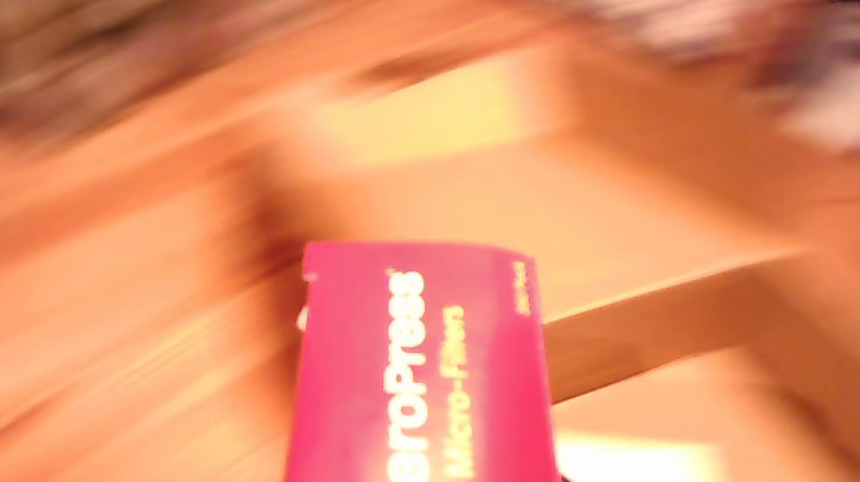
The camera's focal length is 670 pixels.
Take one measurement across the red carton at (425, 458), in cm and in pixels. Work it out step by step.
Actual size ~ 3.5 cm
Edge pixels: (290, 458), (554, 458)
Size in the image = 554 - 290 = 264 px
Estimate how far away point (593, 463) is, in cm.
29.9
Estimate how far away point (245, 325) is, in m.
0.339
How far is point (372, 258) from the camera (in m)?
0.108
